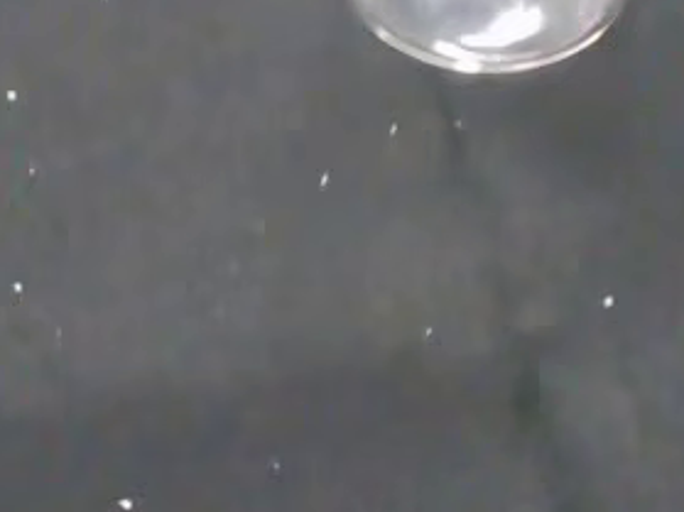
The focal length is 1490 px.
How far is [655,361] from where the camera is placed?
0.275m

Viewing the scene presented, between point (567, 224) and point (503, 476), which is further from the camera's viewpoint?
point (567, 224)

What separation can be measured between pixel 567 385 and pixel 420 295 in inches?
1.28

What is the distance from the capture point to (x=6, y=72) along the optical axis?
0.319 metres

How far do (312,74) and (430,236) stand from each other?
0.050 meters

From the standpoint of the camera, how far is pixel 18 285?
0.937ft

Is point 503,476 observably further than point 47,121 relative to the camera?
No

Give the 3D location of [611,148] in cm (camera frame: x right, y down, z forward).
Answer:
(5.4, -2.2, 30.5)

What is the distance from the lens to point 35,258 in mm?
289

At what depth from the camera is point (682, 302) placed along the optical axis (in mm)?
283

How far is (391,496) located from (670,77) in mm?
115

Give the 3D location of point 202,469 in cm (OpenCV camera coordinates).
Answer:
(-2.5, 3.8, 26.2)

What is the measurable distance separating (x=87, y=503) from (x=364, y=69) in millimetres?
114

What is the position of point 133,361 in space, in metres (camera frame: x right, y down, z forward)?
(-0.039, 0.020, 0.275)

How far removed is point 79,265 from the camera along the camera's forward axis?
0.288 metres

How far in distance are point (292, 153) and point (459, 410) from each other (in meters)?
0.068

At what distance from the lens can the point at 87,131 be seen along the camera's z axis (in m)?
0.309

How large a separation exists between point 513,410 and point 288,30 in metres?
0.105

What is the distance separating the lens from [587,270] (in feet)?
0.942

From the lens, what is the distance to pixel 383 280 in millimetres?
286
